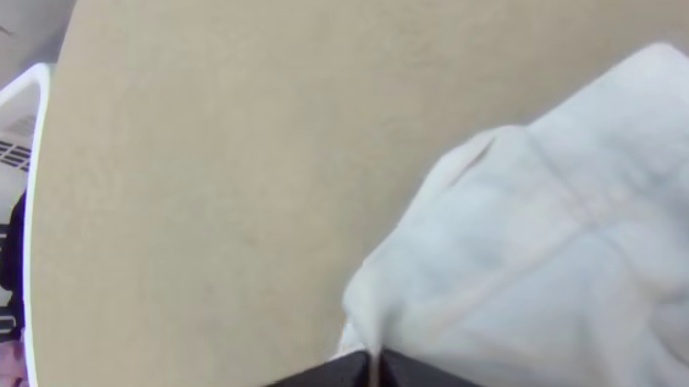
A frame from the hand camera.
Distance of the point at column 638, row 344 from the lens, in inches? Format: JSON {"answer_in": 4.1}
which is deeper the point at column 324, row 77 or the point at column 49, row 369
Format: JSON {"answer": "point at column 49, row 369"}
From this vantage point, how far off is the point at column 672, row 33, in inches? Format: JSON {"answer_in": 4.6}
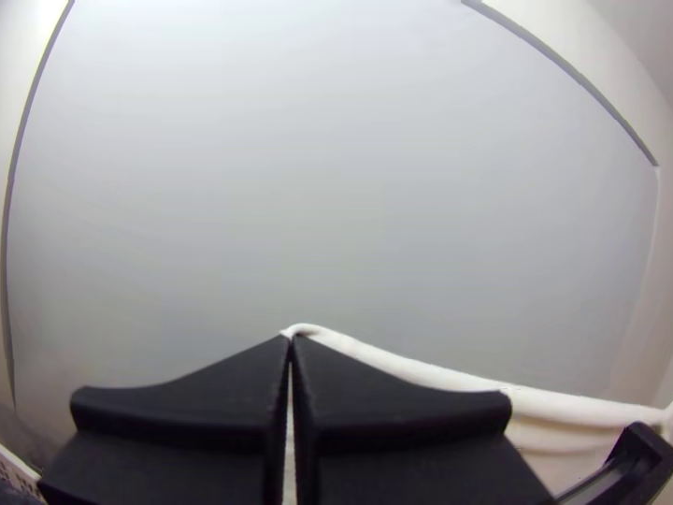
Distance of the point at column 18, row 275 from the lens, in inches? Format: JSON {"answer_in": 19.3}
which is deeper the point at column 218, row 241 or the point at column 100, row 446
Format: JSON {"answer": "point at column 218, row 241"}
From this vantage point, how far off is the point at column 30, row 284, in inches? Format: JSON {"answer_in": 19.6}
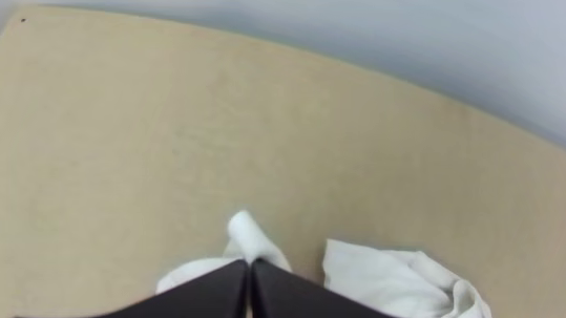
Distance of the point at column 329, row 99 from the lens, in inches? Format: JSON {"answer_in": 15.4}
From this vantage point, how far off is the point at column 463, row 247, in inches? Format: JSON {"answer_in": 14.2}
